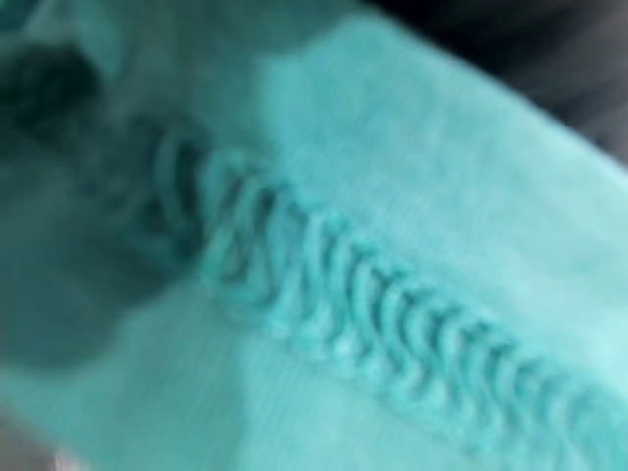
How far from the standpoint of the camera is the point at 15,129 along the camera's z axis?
3.73 inches

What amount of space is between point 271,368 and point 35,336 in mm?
74

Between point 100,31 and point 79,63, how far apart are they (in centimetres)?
1.3

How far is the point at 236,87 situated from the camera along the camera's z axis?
0.103m

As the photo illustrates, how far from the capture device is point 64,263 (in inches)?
3.87

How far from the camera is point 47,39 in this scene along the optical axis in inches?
3.65

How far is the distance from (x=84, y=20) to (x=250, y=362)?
0.404ft

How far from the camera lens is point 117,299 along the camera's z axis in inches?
4.03

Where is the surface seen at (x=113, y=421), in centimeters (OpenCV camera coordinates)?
(-6.7, 5.7, 9.5)

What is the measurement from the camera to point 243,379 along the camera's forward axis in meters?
0.105

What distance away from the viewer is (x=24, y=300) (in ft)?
0.302

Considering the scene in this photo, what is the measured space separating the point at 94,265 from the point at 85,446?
56 mm

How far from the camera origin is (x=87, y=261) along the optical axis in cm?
10.1

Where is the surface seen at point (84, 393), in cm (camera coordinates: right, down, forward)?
(-7.6, 4.7, 9.5)

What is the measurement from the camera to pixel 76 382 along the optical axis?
0.094 m

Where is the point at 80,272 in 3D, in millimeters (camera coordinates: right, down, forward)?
(-81, 9, 100)

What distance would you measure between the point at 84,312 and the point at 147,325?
20 mm
